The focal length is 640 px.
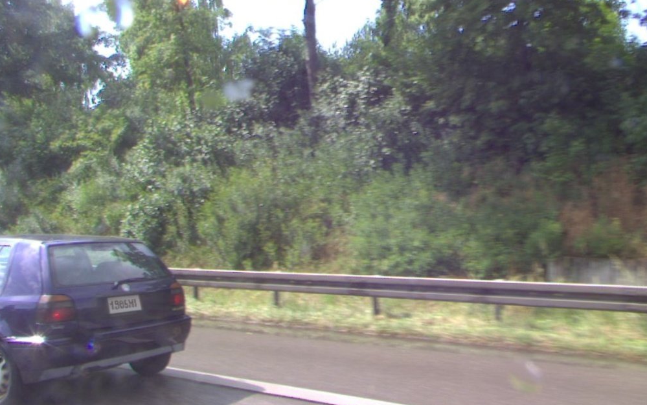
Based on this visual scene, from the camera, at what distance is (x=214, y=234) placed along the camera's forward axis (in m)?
16.0

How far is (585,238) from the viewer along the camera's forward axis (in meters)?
11.0

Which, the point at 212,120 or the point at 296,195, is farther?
the point at 212,120

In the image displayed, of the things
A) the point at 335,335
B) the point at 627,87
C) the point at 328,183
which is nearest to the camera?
the point at 335,335

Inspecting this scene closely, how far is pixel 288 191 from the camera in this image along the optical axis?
16.7 meters

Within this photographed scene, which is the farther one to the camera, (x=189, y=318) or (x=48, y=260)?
(x=189, y=318)

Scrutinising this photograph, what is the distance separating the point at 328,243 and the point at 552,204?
535cm

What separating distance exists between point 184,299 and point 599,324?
5176mm

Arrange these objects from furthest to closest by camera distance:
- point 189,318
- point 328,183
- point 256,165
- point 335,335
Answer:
point 256,165 → point 328,183 → point 335,335 → point 189,318

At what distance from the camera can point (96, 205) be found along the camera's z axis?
68.2 ft

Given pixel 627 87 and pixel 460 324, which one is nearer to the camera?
pixel 460 324

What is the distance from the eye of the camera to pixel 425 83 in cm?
1499

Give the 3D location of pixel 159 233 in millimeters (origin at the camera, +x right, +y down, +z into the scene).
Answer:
(-4307, 807, 17482)

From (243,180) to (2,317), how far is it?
11.4 m

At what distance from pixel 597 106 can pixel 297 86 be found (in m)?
9.12

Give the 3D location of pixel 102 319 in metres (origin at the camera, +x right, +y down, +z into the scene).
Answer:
(-1.83, 0.94, 5.53)

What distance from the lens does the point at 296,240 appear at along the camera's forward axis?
15.2 metres

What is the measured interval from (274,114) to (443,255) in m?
9.63

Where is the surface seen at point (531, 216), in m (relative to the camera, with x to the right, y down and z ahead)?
(3.90, 0.25, 11.56)

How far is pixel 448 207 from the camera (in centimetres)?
1331

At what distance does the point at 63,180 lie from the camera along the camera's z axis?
77.6ft

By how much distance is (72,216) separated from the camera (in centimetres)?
2136

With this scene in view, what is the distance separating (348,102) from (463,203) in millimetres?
5961
